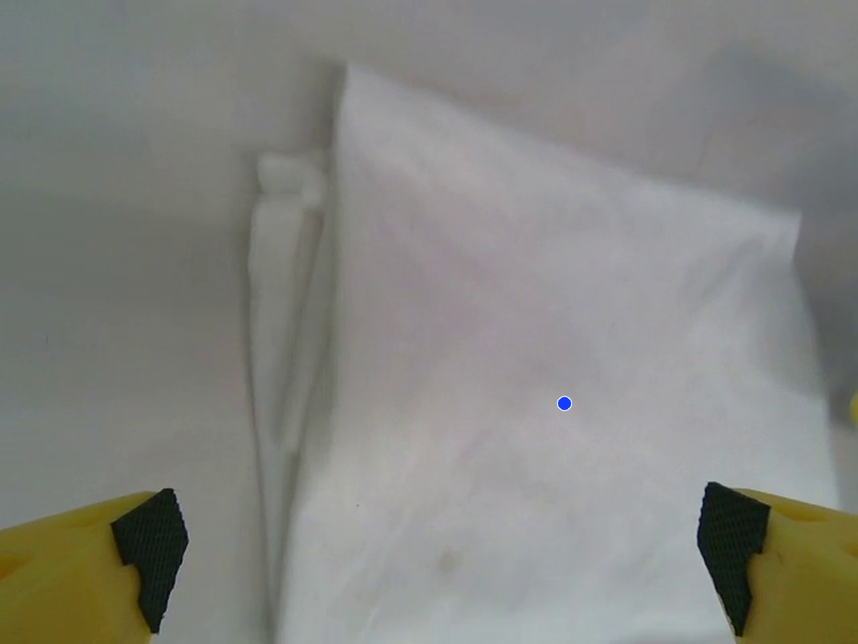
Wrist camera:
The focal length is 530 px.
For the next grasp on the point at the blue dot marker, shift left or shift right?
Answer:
To center on the point at the blue dot marker, the arm must translate right.
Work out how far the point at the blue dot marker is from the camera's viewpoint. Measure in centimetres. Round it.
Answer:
The point at the blue dot marker sits 26 cm from the camera.
